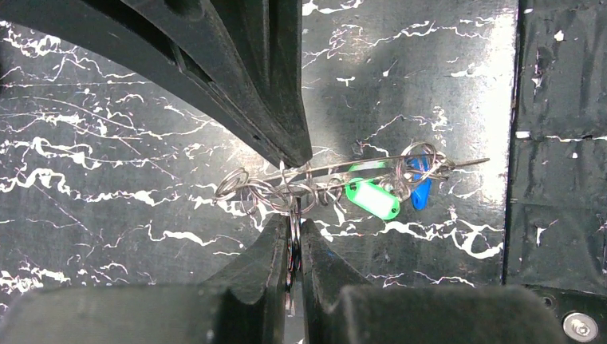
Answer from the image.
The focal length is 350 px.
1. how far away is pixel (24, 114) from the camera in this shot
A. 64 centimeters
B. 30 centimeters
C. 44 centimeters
C. 44 centimeters
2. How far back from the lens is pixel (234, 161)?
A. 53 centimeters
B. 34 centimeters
B. 34 centimeters
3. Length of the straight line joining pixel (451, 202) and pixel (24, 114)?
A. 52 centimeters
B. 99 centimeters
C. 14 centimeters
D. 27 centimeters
A. 52 centimeters
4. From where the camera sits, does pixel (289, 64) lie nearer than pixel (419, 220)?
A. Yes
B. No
A. Yes
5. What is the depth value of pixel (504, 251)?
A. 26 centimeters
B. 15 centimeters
A. 26 centimeters
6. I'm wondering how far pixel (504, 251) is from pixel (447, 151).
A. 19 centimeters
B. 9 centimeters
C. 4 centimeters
B. 9 centimeters
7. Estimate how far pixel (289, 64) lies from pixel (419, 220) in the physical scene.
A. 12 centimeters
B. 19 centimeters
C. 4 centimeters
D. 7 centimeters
B. 19 centimeters
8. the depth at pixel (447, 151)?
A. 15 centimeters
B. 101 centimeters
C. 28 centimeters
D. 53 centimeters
C. 28 centimeters
